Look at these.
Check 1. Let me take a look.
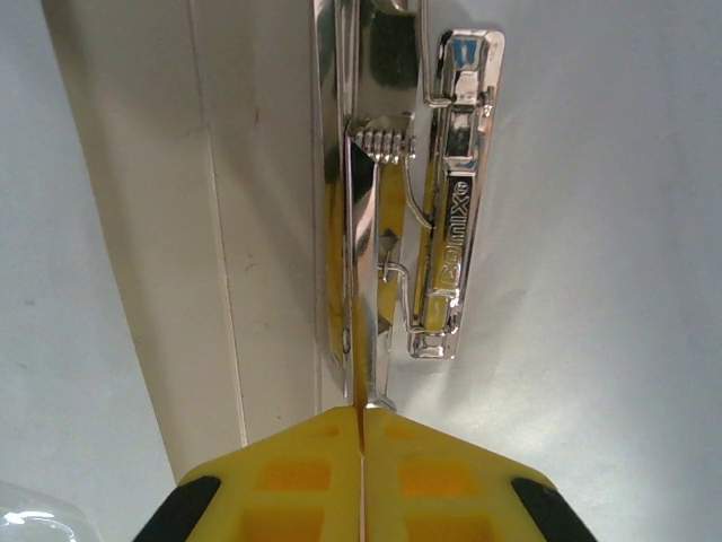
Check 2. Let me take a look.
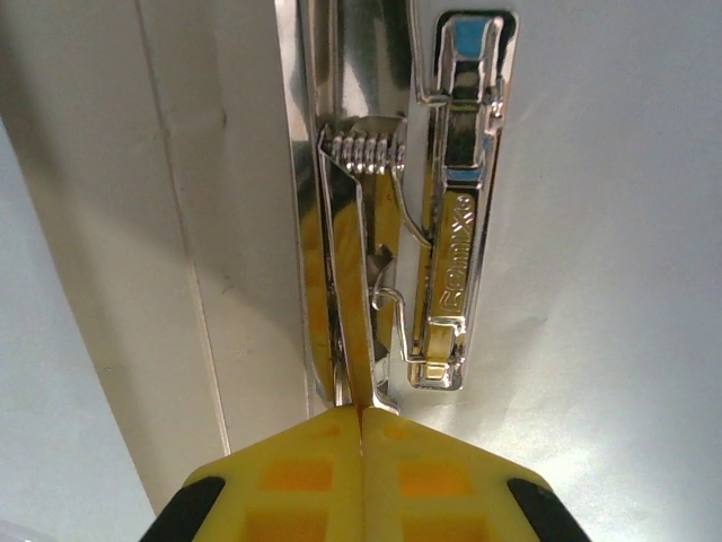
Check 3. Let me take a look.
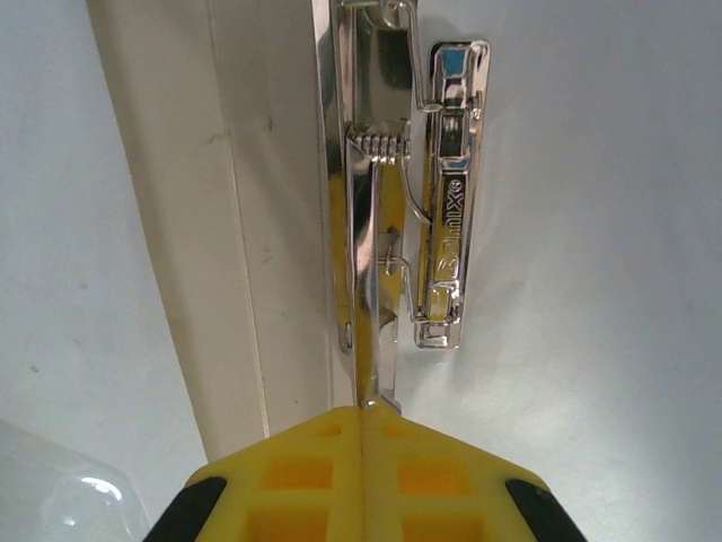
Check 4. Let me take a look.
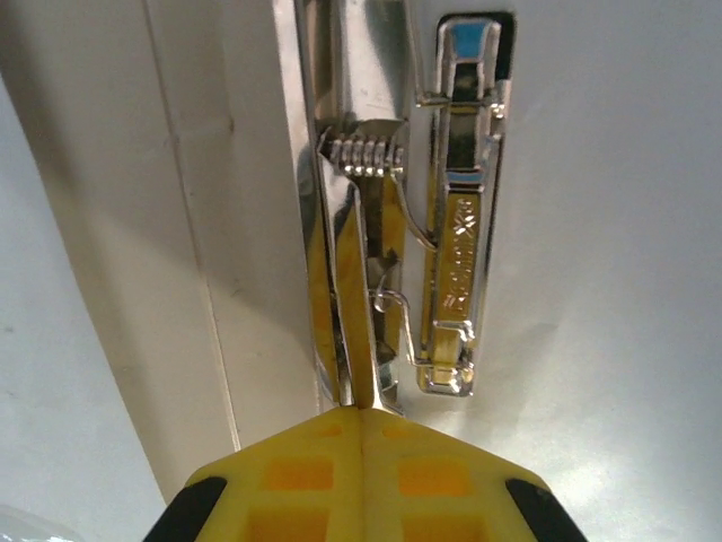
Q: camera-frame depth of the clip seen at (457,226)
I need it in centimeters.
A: 7.4 cm.
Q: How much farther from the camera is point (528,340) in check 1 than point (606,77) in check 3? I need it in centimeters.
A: 2.3 cm.
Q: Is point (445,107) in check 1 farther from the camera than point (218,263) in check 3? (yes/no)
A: No.
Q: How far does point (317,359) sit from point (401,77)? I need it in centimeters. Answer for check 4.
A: 5.3 cm.
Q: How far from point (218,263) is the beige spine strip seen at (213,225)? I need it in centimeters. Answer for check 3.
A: 1.0 cm.
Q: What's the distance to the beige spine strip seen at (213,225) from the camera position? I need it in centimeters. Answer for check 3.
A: 10.5 cm.
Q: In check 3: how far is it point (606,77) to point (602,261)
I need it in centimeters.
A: 4.1 cm.
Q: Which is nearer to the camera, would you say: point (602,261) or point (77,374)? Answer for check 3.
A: Point (602,261).
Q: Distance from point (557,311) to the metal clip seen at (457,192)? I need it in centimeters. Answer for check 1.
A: 4.0 cm.
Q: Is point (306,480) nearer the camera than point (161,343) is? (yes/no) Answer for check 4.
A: Yes.
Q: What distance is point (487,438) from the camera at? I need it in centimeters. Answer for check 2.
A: 10.4 cm.
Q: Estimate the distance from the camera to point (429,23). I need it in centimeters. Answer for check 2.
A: 6.3 cm.
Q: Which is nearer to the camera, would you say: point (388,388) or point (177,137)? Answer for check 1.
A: Point (177,137).
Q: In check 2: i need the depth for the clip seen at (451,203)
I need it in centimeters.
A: 7.5 cm.
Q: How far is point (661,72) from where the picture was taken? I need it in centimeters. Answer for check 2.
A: 6.6 cm.
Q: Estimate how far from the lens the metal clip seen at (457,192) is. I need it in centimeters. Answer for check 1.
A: 9.0 cm.
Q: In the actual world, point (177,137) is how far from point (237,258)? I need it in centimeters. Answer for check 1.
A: 2.7 cm.
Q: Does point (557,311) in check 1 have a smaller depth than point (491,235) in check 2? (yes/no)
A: No.
